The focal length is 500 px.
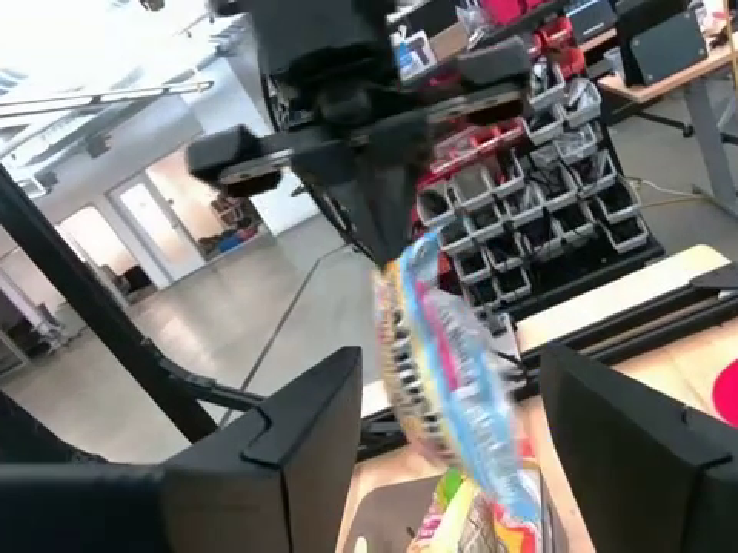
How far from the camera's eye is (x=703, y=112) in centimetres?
212.0

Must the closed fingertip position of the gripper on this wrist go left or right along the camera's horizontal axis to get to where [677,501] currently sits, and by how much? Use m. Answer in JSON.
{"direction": "right", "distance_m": 0.021}

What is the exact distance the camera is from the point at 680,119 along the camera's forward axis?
3430 mm

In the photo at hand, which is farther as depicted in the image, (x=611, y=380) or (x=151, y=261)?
(x=151, y=261)

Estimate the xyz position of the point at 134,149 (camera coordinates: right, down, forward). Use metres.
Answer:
(-2.469, -1.342, 5.424)

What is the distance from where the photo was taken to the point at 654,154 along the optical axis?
3.192 meters

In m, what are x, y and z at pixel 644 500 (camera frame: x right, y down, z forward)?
(0.038, 0.031, 0.066)

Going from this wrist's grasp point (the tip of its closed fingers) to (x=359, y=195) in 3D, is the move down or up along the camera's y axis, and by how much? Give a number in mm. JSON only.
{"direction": "up", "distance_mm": 61}

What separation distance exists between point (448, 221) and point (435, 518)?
6.243 ft

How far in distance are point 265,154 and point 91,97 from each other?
5.196 metres

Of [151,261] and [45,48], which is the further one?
[151,261]

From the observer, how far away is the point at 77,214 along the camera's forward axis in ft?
17.846

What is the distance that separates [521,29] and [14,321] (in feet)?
17.083

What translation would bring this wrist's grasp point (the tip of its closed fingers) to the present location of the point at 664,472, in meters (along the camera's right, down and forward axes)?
(0.021, 0.006, -0.046)

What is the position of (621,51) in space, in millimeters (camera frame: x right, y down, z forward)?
(986, -877, 1866)

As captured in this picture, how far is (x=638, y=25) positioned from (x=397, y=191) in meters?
2.040

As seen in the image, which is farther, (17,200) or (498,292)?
(498,292)

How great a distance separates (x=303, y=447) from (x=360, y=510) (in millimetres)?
498

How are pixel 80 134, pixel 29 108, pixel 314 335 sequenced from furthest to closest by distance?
pixel 80 134 > pixel 29 108 > pixel 314 335

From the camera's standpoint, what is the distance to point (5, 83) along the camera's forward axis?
158.82 inches

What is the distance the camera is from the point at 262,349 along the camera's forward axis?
367.3 centimetres

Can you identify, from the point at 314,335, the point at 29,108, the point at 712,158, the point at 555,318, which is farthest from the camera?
the point at 29,108

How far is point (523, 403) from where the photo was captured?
2.058 feet

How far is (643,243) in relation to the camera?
6.881ft

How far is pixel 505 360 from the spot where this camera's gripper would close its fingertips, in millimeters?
599

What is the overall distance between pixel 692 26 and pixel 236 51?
4.773 metres

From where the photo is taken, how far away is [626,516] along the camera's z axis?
0.071 m
